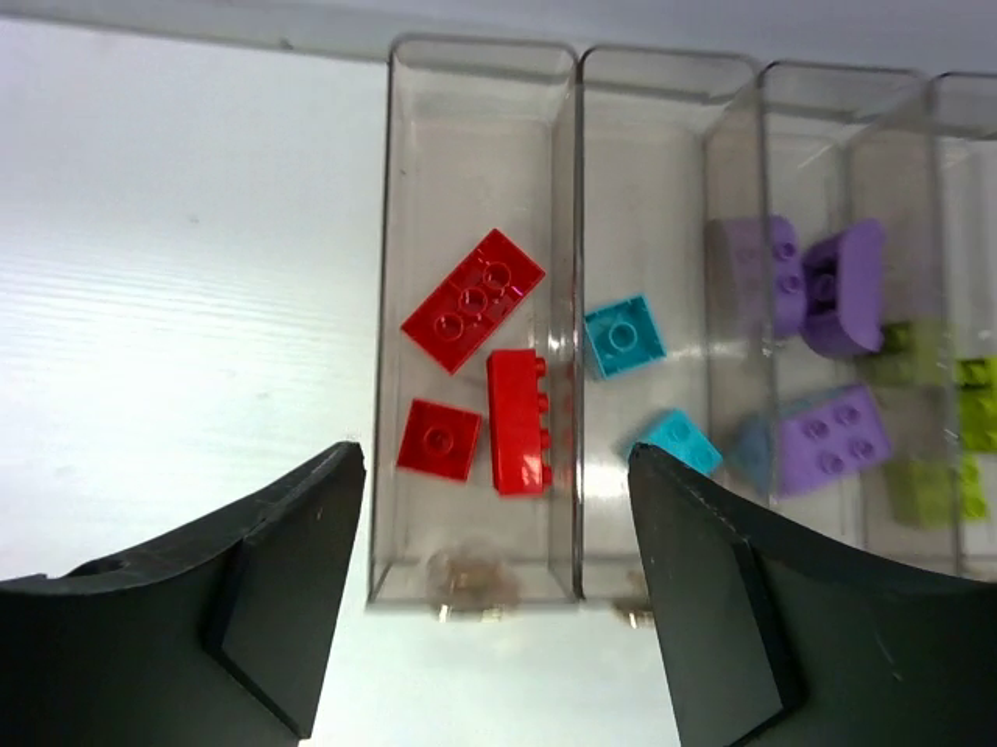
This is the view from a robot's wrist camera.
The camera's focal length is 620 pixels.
the red lego located at (479,294) depth value (inches): 10.9
the red lego located at (479,294) length estimate (inches): 2.5
the red lego located at (479,294) aperture needed (inches): 1.2
